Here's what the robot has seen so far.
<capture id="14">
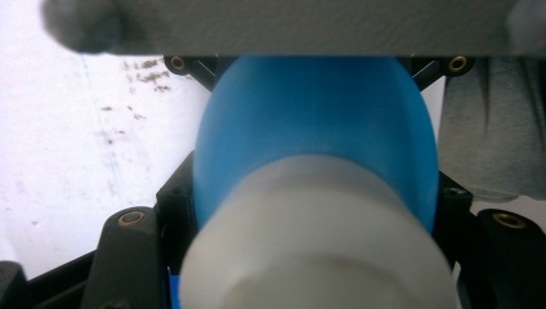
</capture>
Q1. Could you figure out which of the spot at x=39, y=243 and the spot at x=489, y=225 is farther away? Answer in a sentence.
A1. Between the spot at x=39, y=243 and the spot at x=489, y=225, the one lying at greater depth is the spot at x=39, y=243.

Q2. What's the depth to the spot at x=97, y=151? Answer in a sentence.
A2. Along the camera's viewing axis, the spot at x=97, y=151 is 27.0 centimetres out.

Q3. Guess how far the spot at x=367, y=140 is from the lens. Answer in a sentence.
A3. The distance between the lens and the spot at x=367, y=140 is 7.4 centimetres.

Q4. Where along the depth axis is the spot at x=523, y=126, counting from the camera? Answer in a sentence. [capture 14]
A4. Measured from the camera, the spot at x=523, y=126 is 30.8 centimetres away.

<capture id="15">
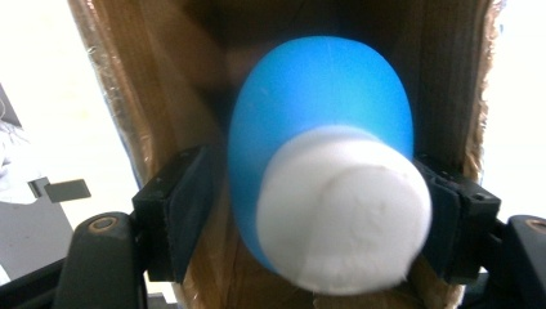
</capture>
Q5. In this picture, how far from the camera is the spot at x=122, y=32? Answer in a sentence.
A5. The spot at x=122, y=32 appears at a camera distance of 7.8 centimetres.

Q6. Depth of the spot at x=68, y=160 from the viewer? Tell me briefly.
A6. The spot at x=68, y=160 sits 28.1 centimetres from the camera.

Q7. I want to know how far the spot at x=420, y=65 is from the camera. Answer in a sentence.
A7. Along the camera's viewing axis, the spot at x=420, y=65 is 8.2 centimetres out.

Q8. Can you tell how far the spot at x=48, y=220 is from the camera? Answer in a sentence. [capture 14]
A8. Relative to the camera, the spot at x=48, y=220 sits at a depth of 30.6 centimetres.

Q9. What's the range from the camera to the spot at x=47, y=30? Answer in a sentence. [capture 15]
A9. As far as I can tell, the spot at x=47, y=30 is 23.5 centimetres from the camera.

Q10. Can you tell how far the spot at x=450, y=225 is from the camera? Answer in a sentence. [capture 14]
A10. From the lens, the spot at x=450, y=225 is about 8.5 centimetres away.

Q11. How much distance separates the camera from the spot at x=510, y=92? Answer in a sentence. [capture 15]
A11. The distance between the lens and the spot at x=510, y=92 is 22.7 centimetres.

